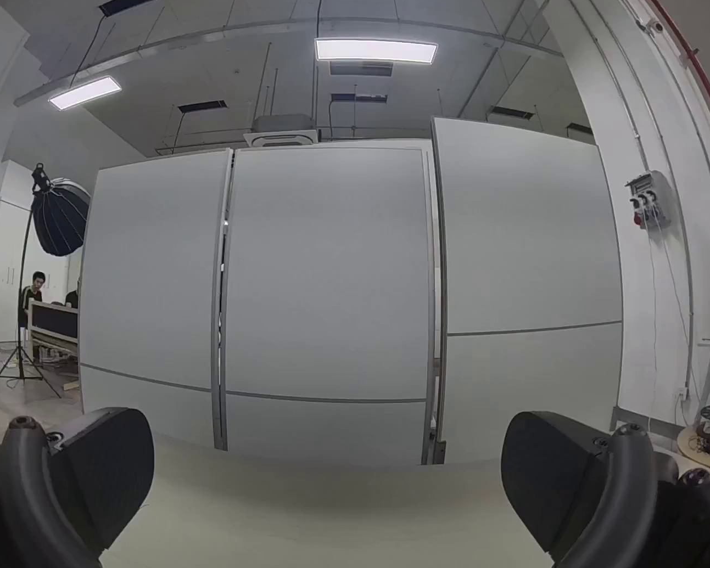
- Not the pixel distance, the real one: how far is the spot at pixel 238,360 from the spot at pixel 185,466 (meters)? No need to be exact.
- about 0.6 m
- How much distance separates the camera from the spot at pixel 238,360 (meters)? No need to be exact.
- about 1.4 m
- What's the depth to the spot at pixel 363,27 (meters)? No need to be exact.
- about 3.0 m
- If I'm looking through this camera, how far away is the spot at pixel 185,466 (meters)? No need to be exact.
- about 0.8 m
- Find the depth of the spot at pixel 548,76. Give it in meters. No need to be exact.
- about 4.7 m
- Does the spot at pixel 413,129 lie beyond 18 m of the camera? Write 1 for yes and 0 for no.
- 0
